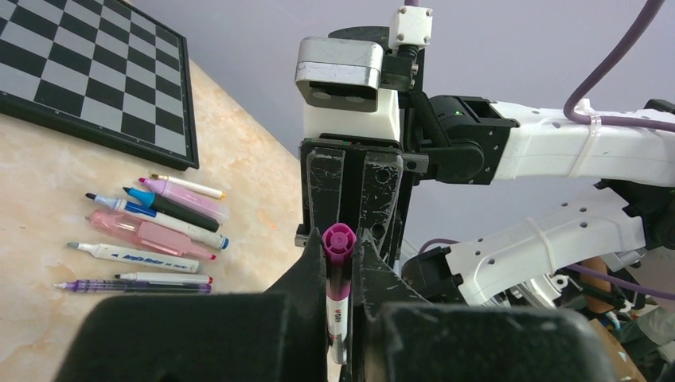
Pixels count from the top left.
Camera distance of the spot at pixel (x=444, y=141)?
270 millimeters
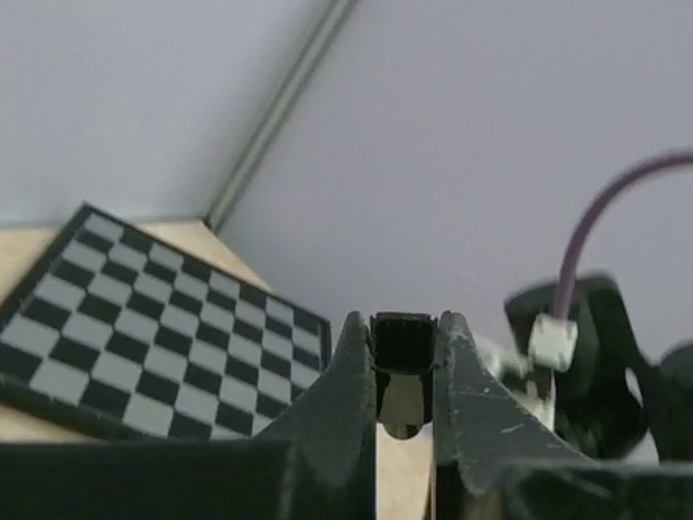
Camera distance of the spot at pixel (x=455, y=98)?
813 millimeters
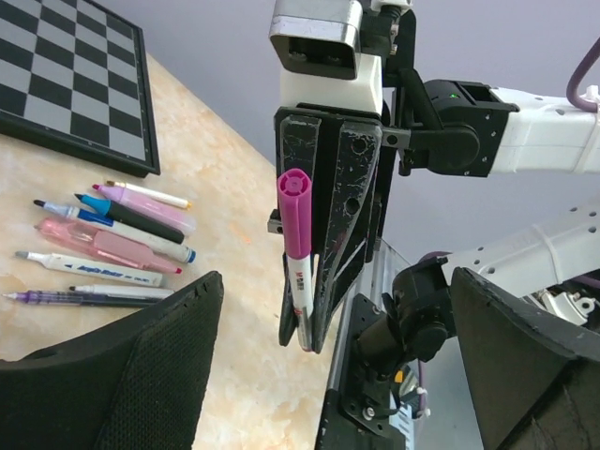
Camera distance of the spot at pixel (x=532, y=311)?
95 millimeters
